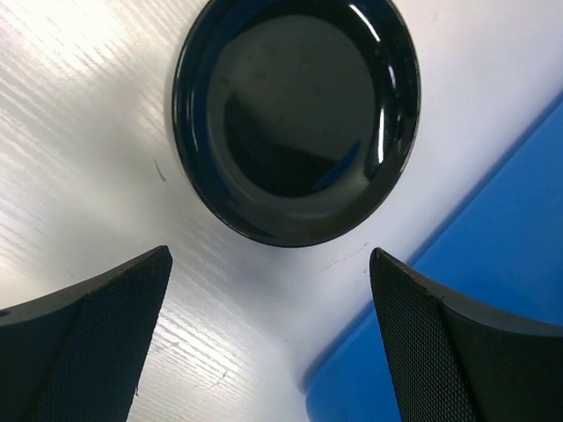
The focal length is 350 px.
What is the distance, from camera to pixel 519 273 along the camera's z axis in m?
0.20

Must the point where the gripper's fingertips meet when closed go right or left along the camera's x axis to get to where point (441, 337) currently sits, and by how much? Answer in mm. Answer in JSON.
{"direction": "right", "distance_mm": 43}

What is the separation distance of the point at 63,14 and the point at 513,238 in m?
0.27

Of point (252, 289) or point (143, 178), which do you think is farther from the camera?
point (252, 289)

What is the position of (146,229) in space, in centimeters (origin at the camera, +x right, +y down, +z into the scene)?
(-7.1, 0.8, 18.1)

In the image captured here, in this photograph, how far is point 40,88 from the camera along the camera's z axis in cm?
14.4

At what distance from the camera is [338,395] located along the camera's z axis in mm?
224

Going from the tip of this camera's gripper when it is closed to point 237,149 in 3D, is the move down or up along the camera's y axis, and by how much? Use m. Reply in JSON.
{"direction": "up", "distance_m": 0.050}

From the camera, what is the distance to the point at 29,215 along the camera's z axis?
15.6 cm

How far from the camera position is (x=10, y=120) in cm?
14.3

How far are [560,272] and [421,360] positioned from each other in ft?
0.50

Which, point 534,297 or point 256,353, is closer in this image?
point 534,297

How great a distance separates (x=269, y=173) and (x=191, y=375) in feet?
0.46

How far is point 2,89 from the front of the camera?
0.14 m

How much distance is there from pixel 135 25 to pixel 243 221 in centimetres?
10.5

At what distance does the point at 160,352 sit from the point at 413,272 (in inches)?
6.38

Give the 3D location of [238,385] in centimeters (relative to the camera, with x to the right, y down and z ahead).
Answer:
(-3.0, 11.9, 23.9)

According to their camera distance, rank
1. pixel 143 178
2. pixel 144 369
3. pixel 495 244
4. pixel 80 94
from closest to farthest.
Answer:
pixel 80 94
pixel 143 178
pixel 144 369
pixel 495 244

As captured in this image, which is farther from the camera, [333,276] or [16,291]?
[333,276]

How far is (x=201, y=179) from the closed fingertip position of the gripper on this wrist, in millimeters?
52

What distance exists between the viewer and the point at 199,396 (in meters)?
0.23

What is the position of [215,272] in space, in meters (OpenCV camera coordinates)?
(-0.039, 0.035, 0.205)

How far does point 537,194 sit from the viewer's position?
0.23 m

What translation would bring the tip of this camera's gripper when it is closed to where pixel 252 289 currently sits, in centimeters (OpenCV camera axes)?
(-1.2, 3.2, 7.1)

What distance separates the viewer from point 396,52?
19.8 cm

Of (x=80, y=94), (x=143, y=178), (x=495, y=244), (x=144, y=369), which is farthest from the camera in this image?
(x=495, y=244)

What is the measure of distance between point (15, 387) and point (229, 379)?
0.19 m
